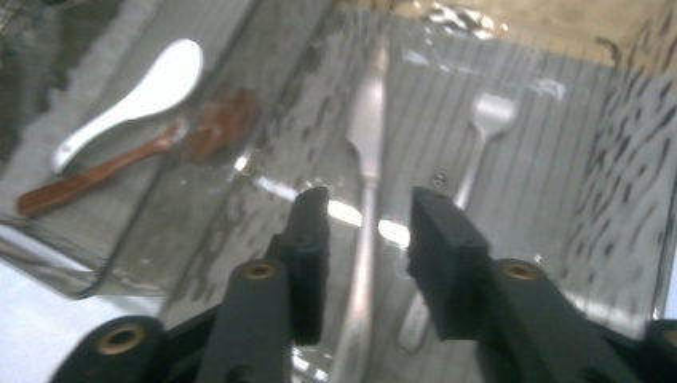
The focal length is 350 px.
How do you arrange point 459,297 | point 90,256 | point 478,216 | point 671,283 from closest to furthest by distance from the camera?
point 459,297, point 671,283, point 478,216, point 90,256

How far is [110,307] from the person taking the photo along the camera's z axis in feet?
0.70

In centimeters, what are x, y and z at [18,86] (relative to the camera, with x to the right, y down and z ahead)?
(-20.3, -6.7, 21.9)

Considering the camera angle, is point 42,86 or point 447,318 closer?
point 447,318

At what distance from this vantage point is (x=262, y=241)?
0.21m

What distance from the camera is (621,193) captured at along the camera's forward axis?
15.0 centimetres

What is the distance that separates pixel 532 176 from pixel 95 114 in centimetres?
30.6

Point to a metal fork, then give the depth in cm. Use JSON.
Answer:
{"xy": [487, 120], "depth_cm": 21.4}

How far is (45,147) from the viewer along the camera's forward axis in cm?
24.3

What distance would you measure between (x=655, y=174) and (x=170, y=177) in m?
0.20

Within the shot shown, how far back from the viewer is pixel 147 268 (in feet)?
0.53

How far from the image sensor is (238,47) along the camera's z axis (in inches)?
6.68

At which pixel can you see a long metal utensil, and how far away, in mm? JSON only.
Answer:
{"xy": [368, 136], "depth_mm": 221}

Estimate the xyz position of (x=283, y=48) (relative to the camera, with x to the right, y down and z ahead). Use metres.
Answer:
(-0.032, -0.085, 0.206)

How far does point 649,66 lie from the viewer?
0.17 metres

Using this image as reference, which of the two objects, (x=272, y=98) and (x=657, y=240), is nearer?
(x=657, y=240)

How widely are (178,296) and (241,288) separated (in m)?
0.15

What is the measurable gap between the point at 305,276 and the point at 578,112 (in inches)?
8.35

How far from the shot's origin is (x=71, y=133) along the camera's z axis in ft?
0.84
